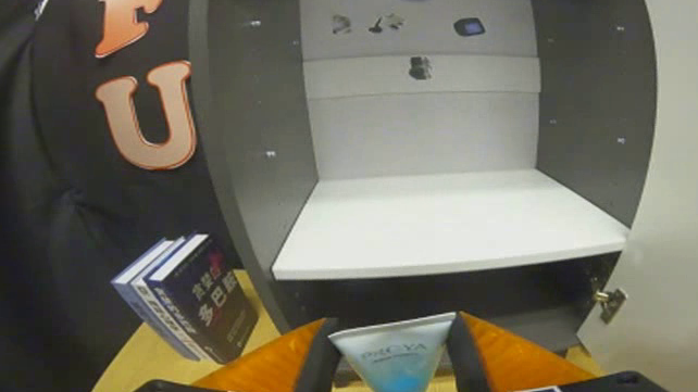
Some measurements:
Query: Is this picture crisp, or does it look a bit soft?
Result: It looks a bit soft and grainy, with fine details blurred.
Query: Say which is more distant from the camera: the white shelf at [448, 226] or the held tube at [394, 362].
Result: the white shelf
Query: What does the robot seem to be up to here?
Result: Probably placing an item in a cabinet
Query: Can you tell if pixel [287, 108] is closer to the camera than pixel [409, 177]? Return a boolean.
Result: true
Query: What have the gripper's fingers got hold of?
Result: A whitish tube with a blue patch
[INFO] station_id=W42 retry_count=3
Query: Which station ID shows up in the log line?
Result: The station ID in the log line is W42.
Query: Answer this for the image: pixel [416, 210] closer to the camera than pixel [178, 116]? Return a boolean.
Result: true
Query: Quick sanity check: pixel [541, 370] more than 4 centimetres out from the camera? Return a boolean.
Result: true
